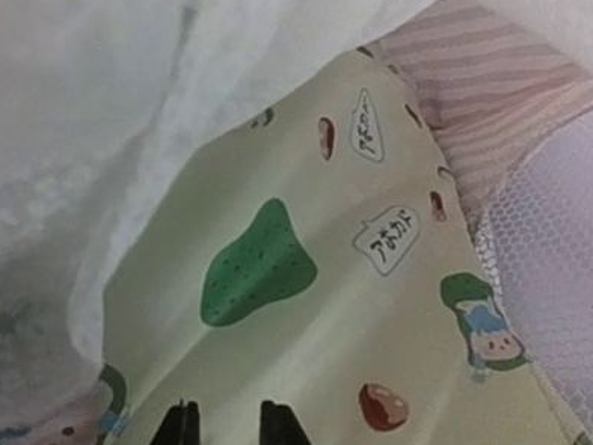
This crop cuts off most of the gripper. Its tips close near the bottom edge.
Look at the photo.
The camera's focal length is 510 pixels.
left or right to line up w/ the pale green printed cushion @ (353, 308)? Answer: right
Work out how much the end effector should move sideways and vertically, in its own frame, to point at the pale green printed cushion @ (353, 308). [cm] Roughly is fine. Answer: right by 4 / down by 2
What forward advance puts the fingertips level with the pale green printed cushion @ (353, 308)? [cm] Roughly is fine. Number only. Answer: 6
